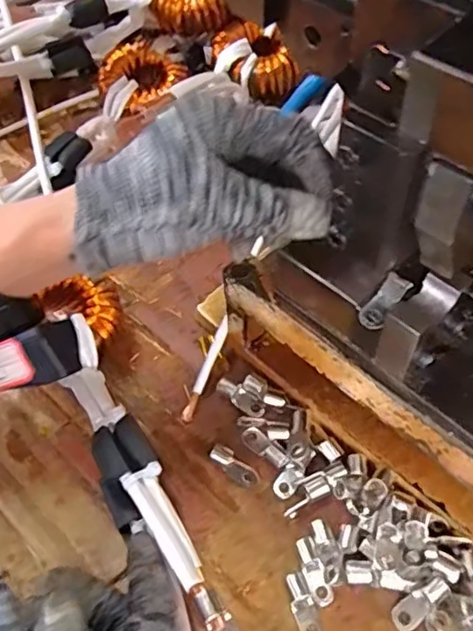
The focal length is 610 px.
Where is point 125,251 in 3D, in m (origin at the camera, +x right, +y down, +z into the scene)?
(-0.049, -0.029, 0.267)

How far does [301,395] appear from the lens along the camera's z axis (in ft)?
1.236

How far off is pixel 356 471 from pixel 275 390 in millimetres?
68

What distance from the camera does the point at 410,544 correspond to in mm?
328

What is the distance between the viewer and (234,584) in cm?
33.2

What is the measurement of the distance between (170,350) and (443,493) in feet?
0.621

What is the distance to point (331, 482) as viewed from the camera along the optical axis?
35.1 centimetres

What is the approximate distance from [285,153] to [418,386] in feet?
0.406

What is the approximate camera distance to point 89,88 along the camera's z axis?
55.1 cm

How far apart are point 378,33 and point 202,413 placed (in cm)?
24.6

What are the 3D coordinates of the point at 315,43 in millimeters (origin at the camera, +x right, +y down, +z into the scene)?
(34, -118, 257)

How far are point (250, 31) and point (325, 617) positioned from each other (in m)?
0.432

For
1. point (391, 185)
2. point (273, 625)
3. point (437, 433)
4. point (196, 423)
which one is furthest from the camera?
point (196, 423)

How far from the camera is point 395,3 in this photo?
0.675ft

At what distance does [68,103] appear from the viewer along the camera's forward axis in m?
0.550

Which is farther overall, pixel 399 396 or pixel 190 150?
pixel 399 396

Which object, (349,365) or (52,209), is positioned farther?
(349,365)

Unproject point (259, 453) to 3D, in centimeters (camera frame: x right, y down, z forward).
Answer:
(1.4, 8.2, 36.9)

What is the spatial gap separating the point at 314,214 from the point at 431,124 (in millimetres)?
89

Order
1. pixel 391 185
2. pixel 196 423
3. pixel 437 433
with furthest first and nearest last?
pixel 196 423 → pixel 437 433 → pixel 391 185

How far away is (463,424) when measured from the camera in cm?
27.9

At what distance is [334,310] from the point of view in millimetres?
295

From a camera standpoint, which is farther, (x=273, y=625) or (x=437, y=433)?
(x=273, y=625)
